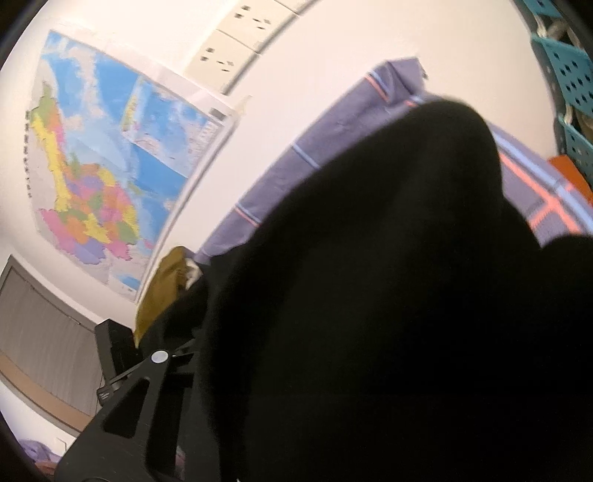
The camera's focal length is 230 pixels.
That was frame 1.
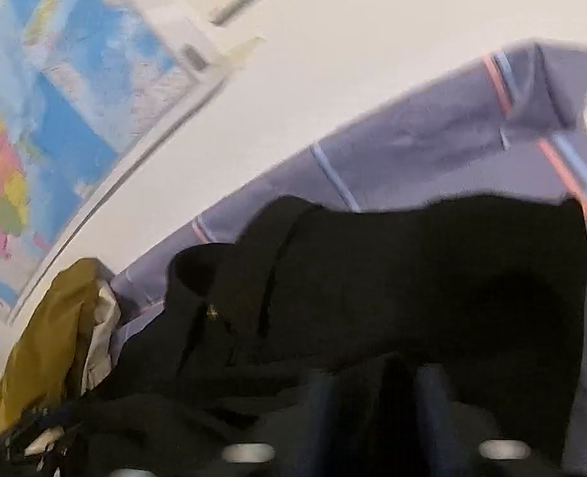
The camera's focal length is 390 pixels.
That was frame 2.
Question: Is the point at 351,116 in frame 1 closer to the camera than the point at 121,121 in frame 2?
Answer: Yes.

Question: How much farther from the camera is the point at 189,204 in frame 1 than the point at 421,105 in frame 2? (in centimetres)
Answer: 17.1

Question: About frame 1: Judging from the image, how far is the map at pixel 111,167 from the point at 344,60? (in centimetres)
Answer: 50.8

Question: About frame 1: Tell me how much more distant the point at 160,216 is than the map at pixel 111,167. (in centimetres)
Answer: 10.8

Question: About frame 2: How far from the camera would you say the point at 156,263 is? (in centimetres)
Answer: 48.0

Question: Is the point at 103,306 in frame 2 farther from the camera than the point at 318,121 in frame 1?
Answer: Yes.

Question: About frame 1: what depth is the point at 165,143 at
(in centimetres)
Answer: 34.9

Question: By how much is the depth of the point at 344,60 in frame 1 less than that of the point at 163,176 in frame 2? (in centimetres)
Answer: 15.0

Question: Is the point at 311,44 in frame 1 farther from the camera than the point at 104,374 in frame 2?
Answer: No.

